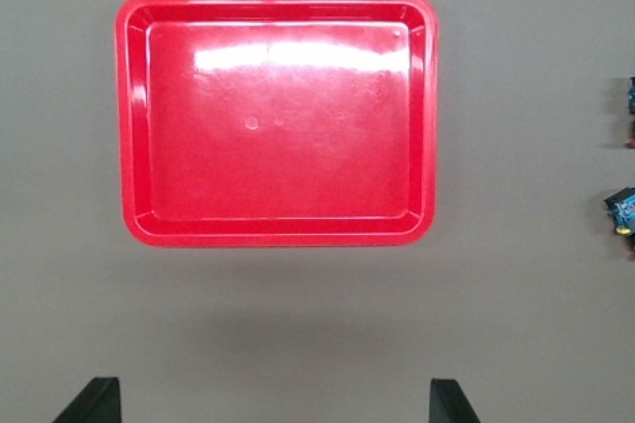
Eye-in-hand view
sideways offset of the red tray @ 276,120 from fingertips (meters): left by 0.028
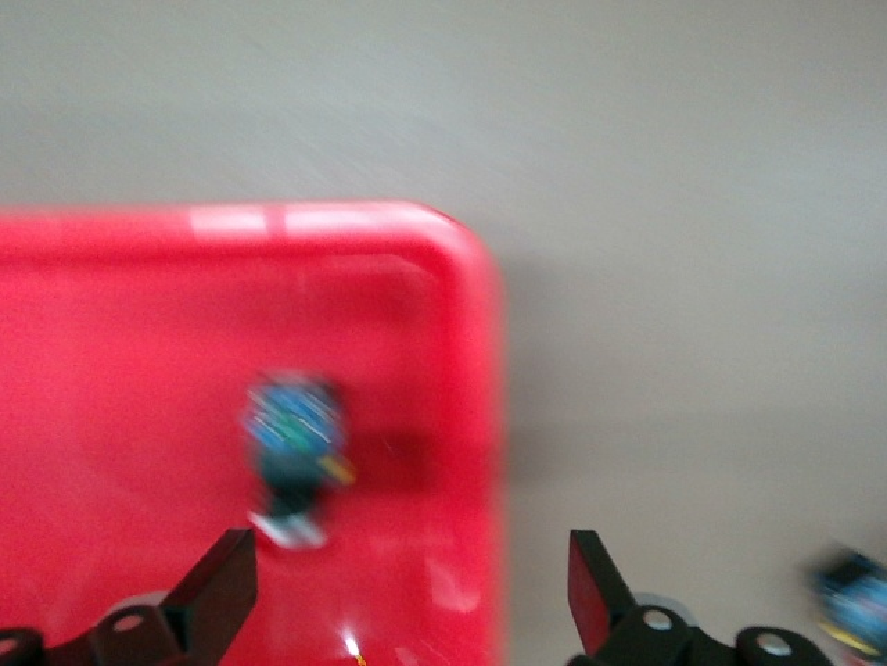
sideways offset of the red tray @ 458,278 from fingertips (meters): right by 0.015
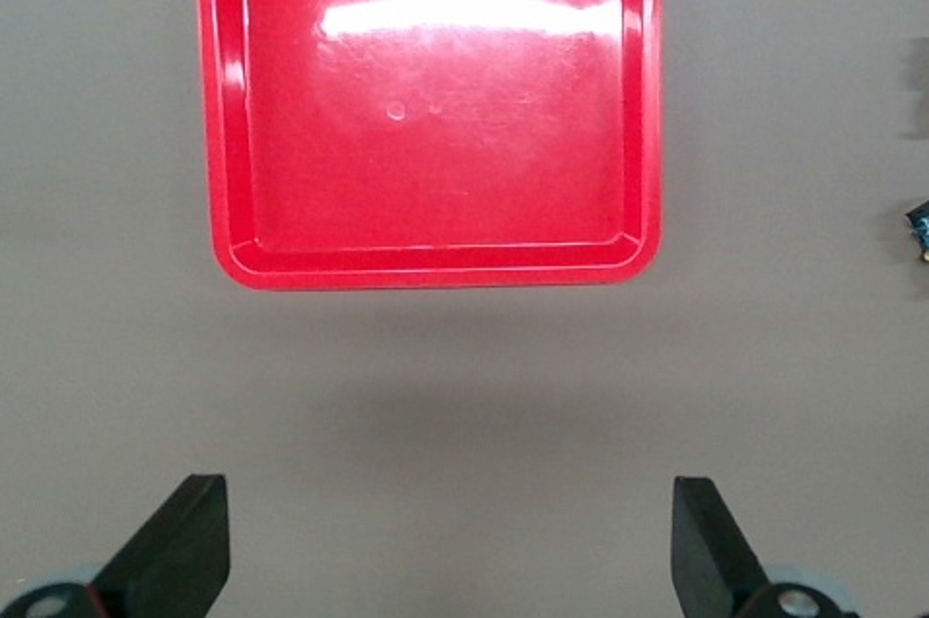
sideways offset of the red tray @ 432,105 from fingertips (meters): left by 0.043
